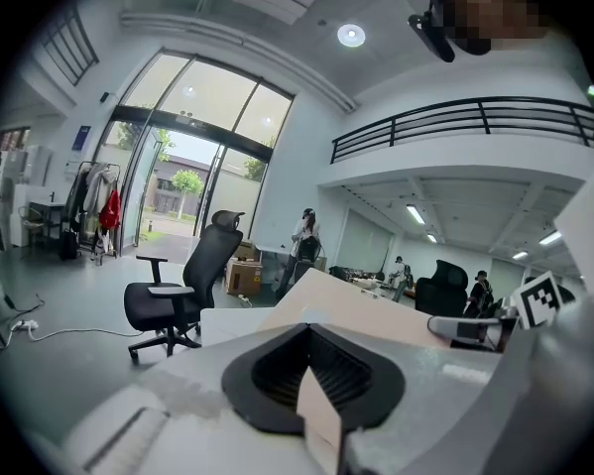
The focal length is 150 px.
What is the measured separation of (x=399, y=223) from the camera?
4.694 m

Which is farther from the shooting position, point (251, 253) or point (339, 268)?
point (339, 268)

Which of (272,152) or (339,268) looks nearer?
(272,152)

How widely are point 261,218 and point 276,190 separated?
61.0cm

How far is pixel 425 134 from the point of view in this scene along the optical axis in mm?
1510

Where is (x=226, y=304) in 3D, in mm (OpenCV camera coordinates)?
(-893, 834, 1679)

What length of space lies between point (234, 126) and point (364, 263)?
486.7 cm

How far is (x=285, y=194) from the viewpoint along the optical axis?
2.909 m

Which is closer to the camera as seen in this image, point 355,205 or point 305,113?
point 305,113

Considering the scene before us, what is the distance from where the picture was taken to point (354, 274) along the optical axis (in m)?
4.126

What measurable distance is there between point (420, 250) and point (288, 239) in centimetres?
439.8

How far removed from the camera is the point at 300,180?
3.010m

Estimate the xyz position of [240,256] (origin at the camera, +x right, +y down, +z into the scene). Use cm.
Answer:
(-90.8, 29.6, 231.1)

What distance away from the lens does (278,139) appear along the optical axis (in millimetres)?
2779

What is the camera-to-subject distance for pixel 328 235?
3519mm

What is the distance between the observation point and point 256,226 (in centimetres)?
276.0

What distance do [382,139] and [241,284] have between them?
332.7 centimetres

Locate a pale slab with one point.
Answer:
[357, 310]
